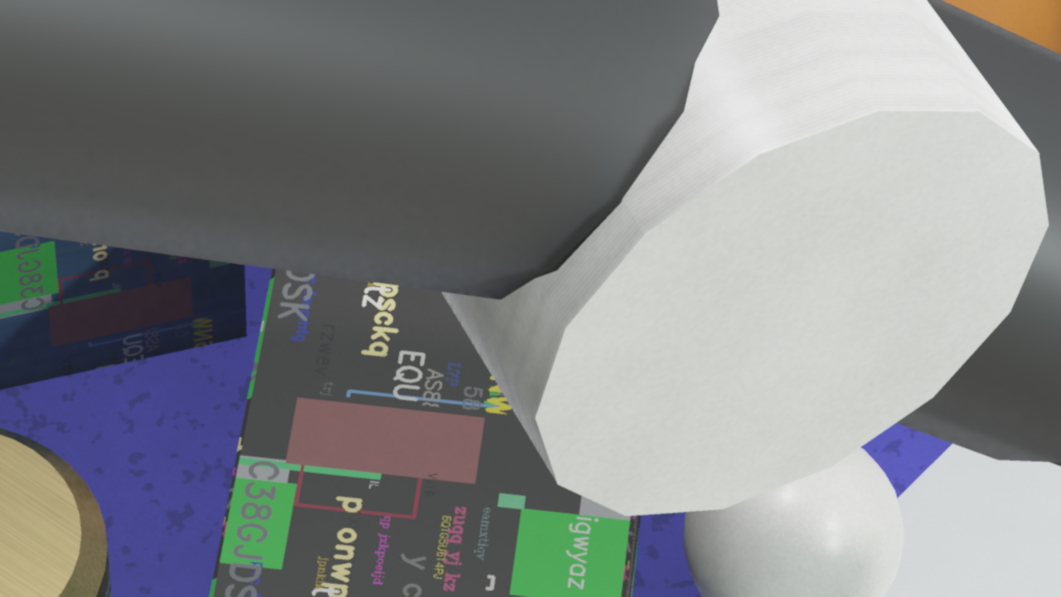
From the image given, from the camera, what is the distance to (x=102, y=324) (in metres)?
0.862

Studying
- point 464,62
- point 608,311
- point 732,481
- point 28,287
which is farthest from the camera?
point 28,287

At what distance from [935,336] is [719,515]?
33.2cm

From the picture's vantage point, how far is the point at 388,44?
1.322 feet

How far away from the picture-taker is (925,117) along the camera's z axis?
45.0 centimetres

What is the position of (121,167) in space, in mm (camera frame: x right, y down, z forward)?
(-37, -12, 385)

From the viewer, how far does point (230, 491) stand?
29.96 inches

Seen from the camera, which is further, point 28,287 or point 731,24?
point 28,287

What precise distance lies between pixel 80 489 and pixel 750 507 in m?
0.165

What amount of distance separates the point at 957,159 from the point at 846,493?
1.165 feet

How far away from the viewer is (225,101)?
388 mm

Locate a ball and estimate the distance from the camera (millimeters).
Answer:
(802,537), 805 millimeters

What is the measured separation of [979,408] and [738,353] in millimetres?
50

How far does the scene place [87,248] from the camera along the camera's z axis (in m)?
0.842

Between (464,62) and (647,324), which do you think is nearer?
(464,62)

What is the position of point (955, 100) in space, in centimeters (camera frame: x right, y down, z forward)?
(4.5, -2.1, 45.3)

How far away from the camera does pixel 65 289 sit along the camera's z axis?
2.790ft

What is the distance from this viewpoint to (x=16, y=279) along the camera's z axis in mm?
843
